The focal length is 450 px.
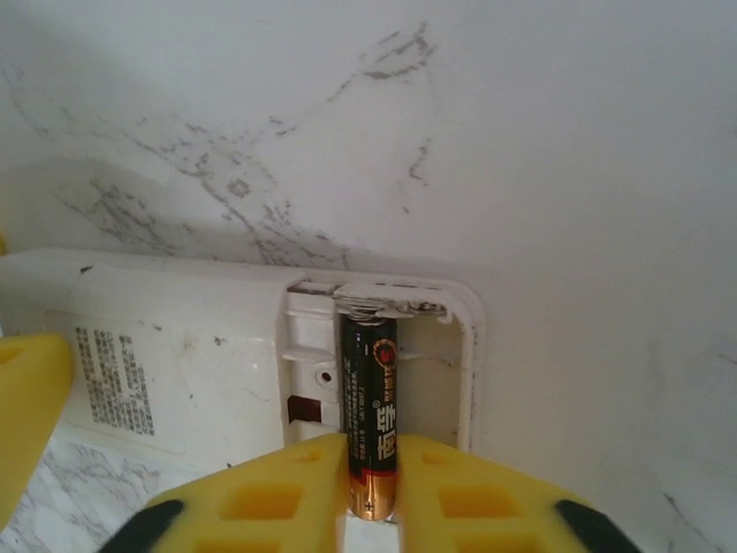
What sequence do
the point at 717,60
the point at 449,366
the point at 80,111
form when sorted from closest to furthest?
the point at 717,60 < the point at 449,366 < the point at 80,111

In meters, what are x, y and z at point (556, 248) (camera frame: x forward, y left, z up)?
(0.079, -0.033, 0.006)

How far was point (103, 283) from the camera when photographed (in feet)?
0.327

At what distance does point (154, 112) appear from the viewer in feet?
0.345

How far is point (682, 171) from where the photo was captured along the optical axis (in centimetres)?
7.0

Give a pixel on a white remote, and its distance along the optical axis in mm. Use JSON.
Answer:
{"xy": [173, 346], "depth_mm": 95}

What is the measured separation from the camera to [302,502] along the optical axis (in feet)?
0.210

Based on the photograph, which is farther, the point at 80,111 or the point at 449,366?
the point at 80,111

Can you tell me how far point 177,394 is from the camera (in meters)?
0.098

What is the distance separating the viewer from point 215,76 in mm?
97

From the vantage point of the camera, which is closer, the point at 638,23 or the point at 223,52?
the point at 638,23

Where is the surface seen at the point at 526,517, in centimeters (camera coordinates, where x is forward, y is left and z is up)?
(5.9, -2.1, -3.1)

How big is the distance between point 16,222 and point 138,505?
9.4 centimetres

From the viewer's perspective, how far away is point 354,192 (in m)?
0.091

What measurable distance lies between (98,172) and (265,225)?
5.2 cm

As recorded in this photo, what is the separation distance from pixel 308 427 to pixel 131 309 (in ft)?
0.151

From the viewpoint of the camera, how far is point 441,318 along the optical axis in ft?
0.271
